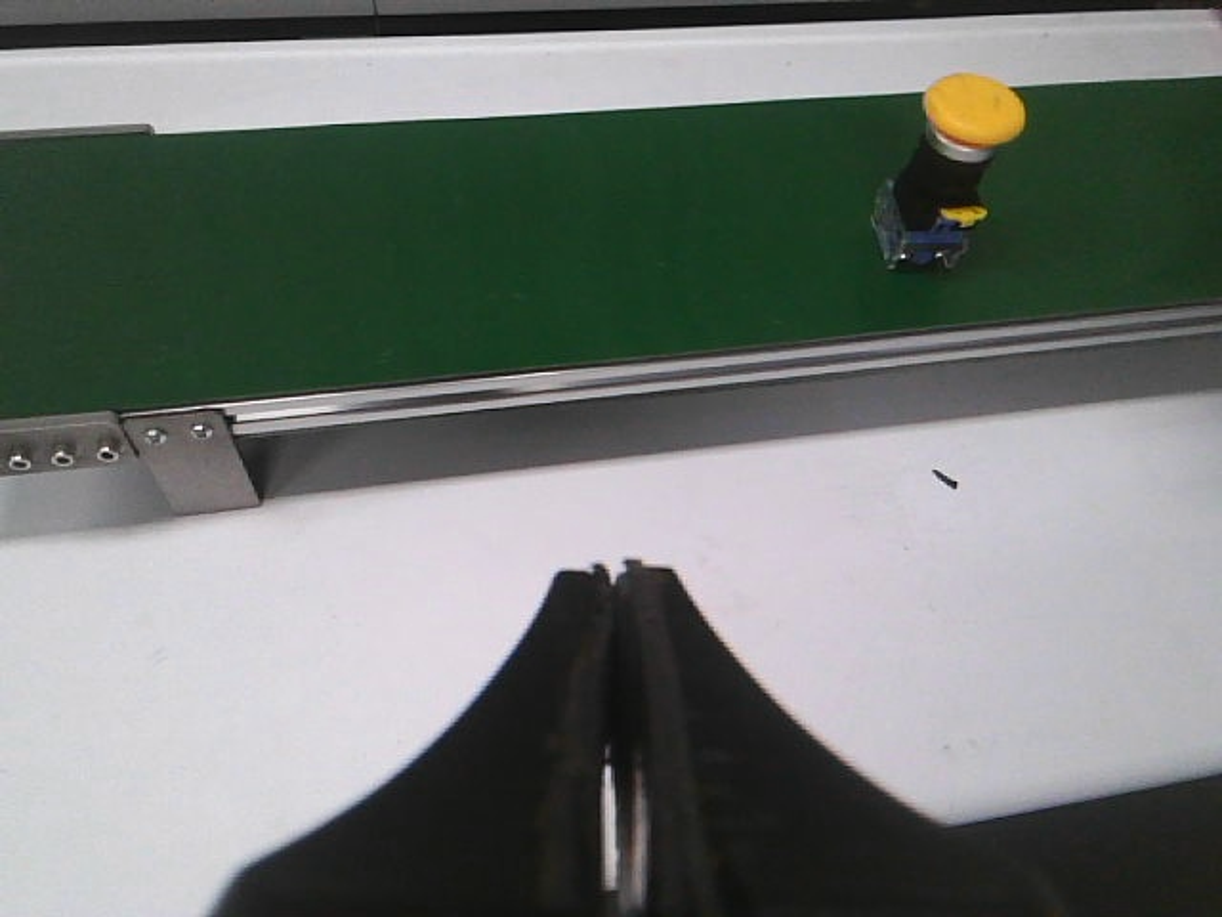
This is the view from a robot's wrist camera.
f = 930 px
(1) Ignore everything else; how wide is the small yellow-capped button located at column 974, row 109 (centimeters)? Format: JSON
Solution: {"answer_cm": 3.6}
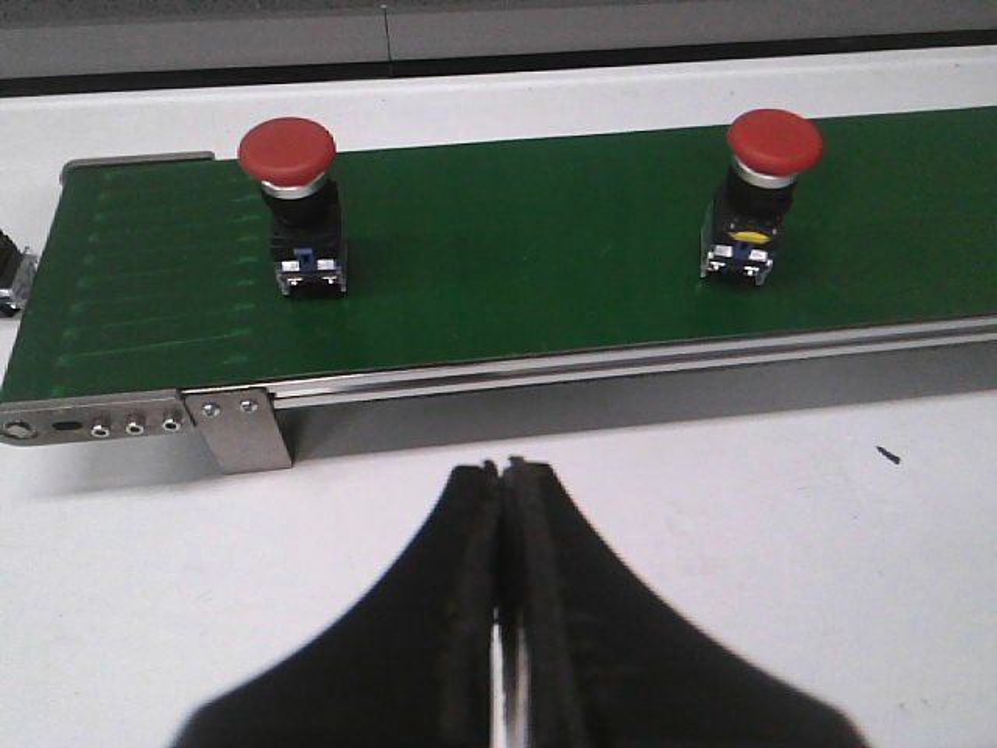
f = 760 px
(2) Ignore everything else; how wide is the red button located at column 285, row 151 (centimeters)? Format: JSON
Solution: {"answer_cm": 3.7}
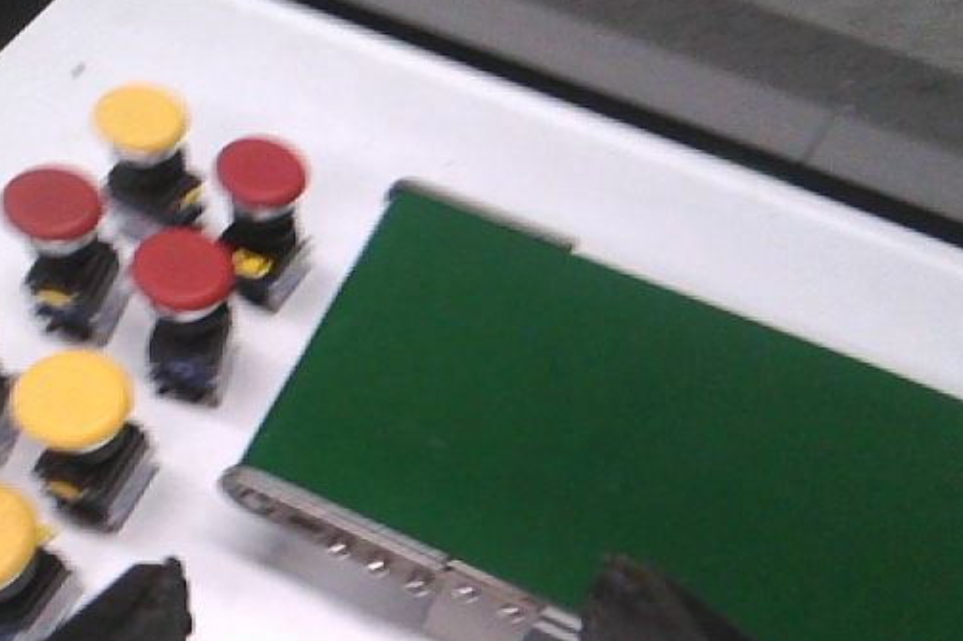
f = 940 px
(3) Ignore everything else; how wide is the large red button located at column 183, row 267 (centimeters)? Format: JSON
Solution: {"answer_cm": 3.5}
